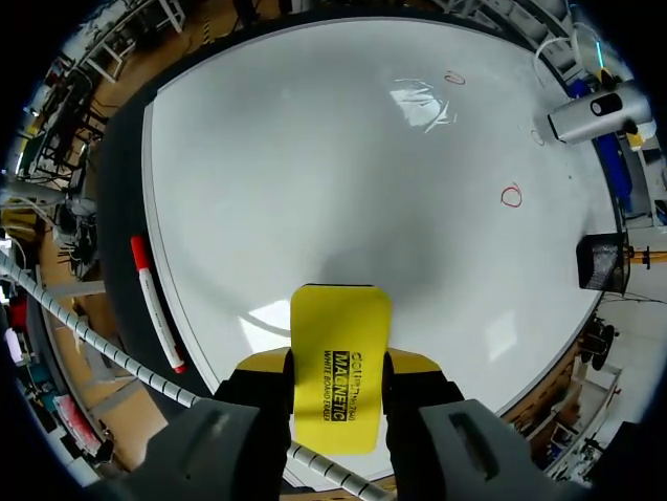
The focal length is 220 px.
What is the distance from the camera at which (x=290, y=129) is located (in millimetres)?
173

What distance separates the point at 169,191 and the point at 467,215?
286 mm

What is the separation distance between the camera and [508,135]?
7.03 inches

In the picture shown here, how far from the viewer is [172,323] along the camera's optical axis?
168 mm

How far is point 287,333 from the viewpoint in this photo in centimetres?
16.6

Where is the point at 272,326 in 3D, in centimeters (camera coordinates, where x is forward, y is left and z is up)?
(16.6, 4.9, -6.1)

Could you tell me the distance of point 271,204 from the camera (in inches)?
6.68

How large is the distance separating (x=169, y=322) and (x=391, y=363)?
0.209m

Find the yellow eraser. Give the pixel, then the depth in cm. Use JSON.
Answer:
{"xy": [337, 367], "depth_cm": 9.2}

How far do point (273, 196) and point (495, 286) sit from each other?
221 mm

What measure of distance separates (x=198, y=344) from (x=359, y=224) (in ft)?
0.594

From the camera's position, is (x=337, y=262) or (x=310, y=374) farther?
(x=337, y=262)

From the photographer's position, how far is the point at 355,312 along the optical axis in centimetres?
9.6

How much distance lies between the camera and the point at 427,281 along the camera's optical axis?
17.0 centimetres

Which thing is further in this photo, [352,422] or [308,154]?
[308,154]

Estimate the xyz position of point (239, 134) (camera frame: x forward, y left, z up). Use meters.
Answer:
(0.172, 0.088, 0.108)

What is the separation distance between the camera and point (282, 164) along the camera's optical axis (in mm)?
171

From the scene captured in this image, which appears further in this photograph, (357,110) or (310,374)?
(357,110)
